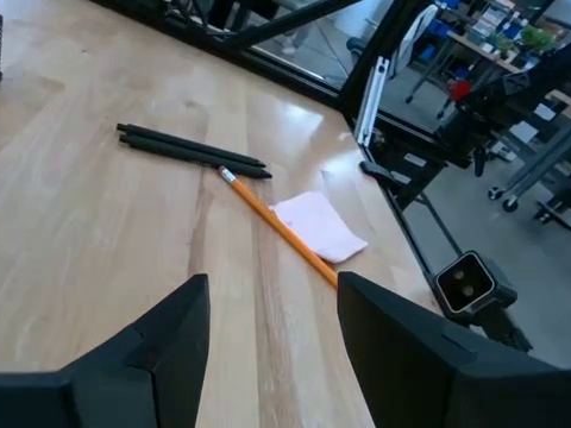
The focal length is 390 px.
Prompt: Horizontally speaking, is the orange pencil right of the tool tip? Return JSON.
Response: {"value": false}

